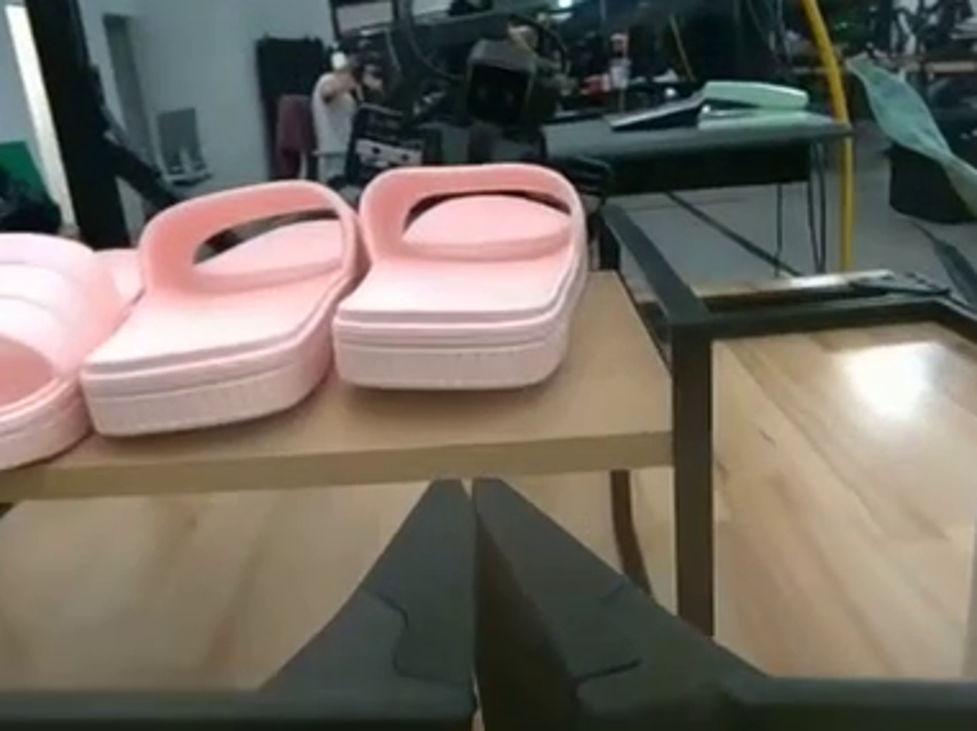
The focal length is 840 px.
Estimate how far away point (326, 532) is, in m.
0.503
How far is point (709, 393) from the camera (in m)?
0.245
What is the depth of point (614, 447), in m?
0.241
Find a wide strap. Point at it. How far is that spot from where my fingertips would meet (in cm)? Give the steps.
Where the fingertips would meet: pixel (473, 507), depth: about 10.9 cm
Wide strap: pixel (414, 188), depth: about 36.8 cm
Forward = object depth - fingertip depth = 36.8 - 10.9 = 25.9 cm
Right of the fingertips: about -0.1 cm
Down from the fingertips: about -9.7 cm
Distance = sqrt(forward^2 + right^2 + down^2) = sqrt(25.9^2 + (-0.1)^2 + (-9.7)^2) = 27.7 cm
